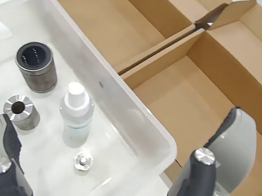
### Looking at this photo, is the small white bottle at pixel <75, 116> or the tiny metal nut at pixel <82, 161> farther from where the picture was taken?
The tiny metal nut

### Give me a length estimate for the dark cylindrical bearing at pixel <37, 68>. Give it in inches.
3.1 inches

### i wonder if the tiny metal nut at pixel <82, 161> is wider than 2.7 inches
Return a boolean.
False

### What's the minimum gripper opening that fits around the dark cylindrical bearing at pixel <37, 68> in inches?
1.8 inches

